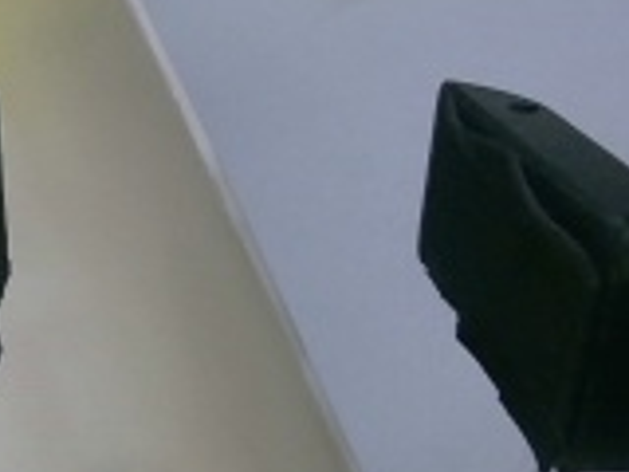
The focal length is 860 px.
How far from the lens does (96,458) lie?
238 mm

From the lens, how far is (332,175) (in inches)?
11.02

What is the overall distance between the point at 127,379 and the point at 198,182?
64 millimetres

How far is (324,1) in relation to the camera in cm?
29.0

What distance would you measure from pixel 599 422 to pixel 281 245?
0.185 m

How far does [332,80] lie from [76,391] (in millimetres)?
129

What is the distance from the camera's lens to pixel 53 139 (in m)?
0.251

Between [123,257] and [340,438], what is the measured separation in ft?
0.278

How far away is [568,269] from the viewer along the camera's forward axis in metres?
0.086

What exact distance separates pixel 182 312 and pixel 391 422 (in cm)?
7.2

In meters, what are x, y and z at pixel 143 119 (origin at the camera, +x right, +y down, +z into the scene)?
(-0.054, -0.036, 0.262)

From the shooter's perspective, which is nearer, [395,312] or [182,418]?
[182,418]

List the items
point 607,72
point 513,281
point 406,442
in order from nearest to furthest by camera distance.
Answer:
point 513,281, point 406,442, point 607,72

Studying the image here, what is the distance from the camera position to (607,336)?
84 mm

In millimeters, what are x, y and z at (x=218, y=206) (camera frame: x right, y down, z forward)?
(-31, -9, 265)

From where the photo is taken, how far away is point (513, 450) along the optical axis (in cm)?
28.4

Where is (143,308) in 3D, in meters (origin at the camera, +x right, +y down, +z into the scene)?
(-0.051, 0.022, 0.252)

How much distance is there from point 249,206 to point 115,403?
7.3cm

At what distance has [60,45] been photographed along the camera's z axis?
0.841 feet

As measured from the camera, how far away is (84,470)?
0.236 meters

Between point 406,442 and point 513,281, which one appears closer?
point 513,281

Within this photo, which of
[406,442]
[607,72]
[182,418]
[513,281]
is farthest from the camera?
[607,72]
